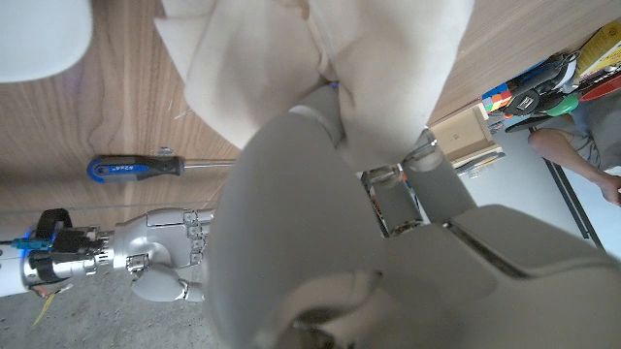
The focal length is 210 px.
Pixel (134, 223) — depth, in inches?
12.2 in

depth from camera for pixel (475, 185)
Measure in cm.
178.1 cm

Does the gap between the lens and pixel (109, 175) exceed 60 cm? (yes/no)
No

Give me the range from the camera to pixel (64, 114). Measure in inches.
8.9 in

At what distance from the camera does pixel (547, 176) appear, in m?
1.452 m

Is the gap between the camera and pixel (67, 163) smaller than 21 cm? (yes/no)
No

